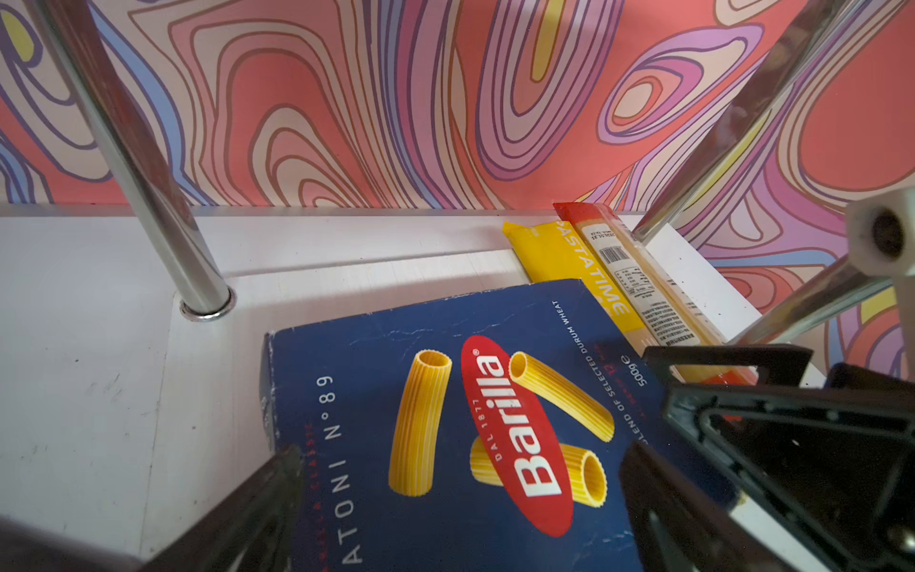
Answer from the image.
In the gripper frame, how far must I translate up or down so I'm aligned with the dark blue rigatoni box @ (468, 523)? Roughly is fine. You'd move 5 cm down.
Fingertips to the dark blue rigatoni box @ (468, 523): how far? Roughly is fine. That's about 5 cm.
